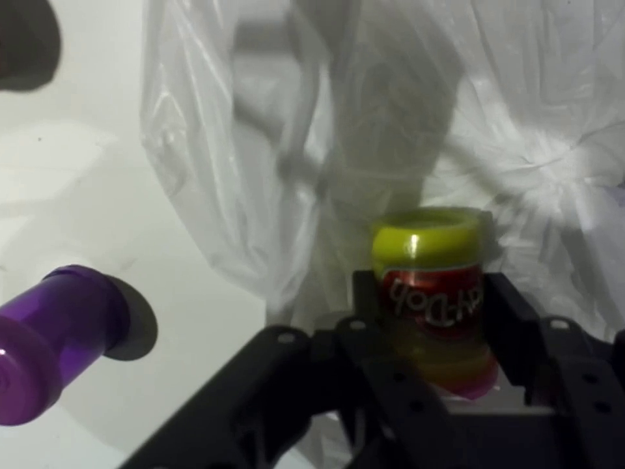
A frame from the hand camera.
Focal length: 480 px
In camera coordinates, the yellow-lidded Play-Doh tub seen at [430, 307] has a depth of 0.144 m.
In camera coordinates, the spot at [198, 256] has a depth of 0.212 m.
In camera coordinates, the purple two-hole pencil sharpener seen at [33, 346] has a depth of 0.184 m.
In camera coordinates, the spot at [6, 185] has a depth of 0.223 m.
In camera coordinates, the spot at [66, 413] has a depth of 0.271 m.
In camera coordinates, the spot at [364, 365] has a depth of 0.101 m.
